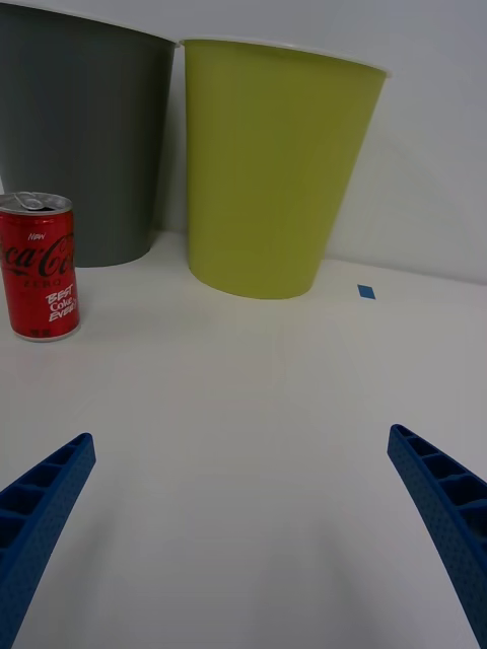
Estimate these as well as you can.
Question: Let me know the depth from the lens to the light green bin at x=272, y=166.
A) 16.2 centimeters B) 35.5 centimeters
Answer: B)

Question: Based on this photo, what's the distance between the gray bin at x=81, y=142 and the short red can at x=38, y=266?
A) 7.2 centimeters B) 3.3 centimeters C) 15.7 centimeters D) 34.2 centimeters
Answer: C)

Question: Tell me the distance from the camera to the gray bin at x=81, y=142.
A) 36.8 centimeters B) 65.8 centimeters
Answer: A)

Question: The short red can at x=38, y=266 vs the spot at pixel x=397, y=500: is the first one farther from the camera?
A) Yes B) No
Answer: A)

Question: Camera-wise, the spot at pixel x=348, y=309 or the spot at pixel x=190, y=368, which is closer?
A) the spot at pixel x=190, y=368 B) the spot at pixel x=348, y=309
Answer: A)

